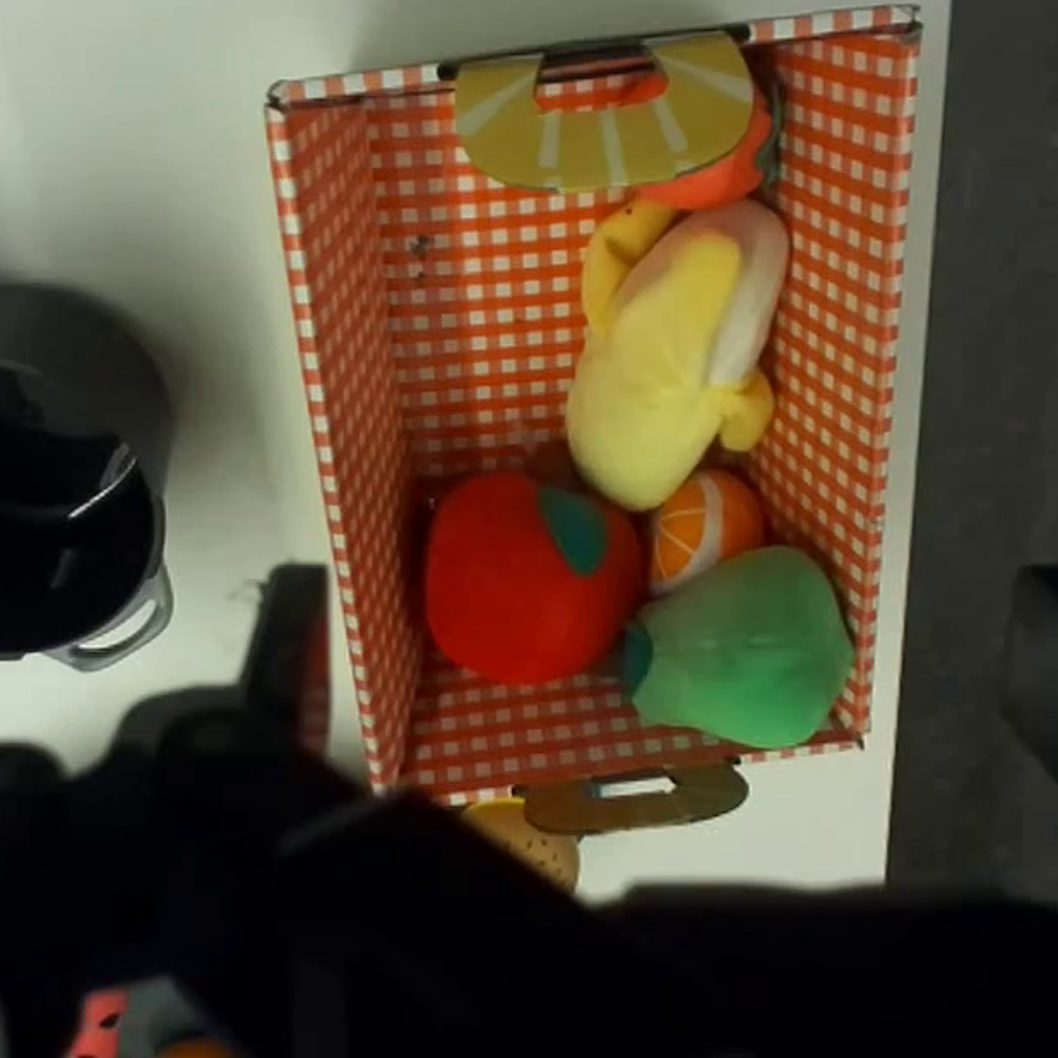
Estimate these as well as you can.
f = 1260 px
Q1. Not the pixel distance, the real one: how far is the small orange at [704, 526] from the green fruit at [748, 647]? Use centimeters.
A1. 6.3 cm.

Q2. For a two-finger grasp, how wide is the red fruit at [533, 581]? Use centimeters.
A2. 8.2 cm.

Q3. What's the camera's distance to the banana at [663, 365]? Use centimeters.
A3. 41.5 cm.

